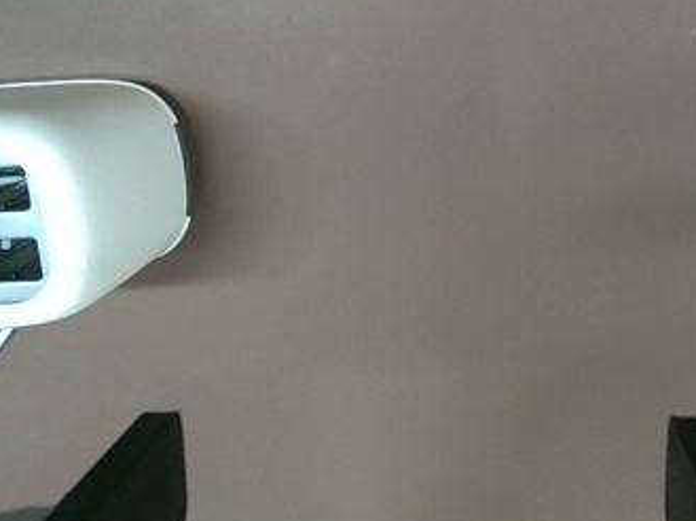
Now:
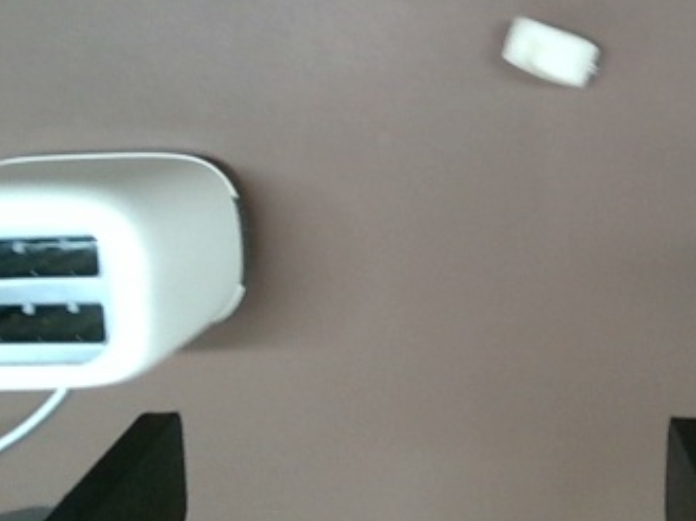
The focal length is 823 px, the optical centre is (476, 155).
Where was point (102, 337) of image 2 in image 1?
[39, 274]
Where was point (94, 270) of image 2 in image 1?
[25, 204]
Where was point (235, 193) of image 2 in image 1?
[176, 120]
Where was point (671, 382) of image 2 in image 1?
[638, 296]
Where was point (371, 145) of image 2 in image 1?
[319, 63]
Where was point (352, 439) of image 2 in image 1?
[314, 369]
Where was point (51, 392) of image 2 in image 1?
out of view
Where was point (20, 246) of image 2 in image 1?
out of view
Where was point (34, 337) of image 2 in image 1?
out of view
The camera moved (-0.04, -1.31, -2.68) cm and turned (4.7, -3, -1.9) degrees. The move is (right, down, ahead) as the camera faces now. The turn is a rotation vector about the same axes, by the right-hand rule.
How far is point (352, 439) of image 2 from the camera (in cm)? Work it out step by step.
Same point in image 1: (314, 369)
Lens distortion: small
Corrected for the turn = (314, 369) rotated by (-4.7, 3, 1.9) degrees = (347, 436)
Disparity in x = 347 - 352 = -5 px, too small to triangulate
Depth by eye ≈ 65.6 cm
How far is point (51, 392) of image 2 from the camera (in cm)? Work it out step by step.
Same point in image 1: out of view, so can't triangulate
Depth by eye ≈ 66.9 cm
